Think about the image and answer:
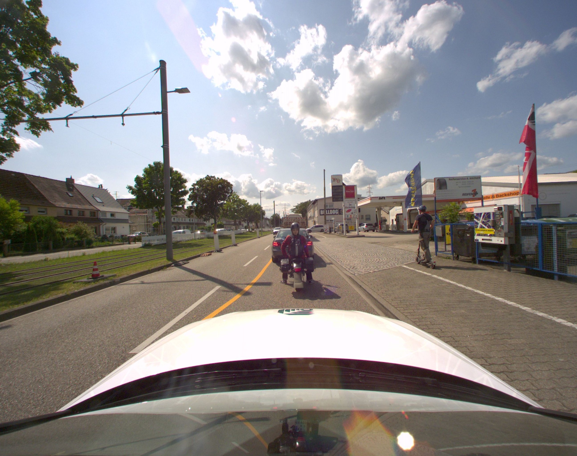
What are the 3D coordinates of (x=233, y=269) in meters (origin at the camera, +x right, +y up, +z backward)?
(-2.21, -1.56, -8.02)

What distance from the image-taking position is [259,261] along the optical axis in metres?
9.90

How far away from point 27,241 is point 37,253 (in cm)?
568

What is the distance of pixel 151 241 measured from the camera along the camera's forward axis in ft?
74.8

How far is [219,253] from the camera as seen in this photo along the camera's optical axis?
1438 centimetres

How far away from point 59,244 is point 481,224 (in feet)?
107

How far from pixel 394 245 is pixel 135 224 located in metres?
54.6

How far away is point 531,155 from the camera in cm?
889

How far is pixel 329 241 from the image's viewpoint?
65.1ft

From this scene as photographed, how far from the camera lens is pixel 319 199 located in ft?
164

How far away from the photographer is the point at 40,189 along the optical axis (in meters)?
31.0

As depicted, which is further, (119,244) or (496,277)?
(119,244)

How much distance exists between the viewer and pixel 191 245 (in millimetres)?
22161

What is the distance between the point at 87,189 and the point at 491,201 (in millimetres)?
61714

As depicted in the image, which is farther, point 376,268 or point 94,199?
point 94,199

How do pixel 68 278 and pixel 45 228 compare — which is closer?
pixel 68 278

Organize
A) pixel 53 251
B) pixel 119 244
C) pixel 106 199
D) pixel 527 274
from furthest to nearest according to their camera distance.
pixel 106 199 → pixel 119 244 → pixel 53 251 → pixel 527 274

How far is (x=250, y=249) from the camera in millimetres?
15573

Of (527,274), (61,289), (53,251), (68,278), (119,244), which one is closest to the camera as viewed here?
(527,274)

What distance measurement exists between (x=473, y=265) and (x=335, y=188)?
66.5 ft

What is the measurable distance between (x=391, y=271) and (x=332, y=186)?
809 inches

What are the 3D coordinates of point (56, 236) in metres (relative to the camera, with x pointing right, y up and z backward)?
(-23.18, -0.98, -21.24)

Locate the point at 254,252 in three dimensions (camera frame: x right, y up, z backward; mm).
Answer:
(-2326, -1562, -13196)
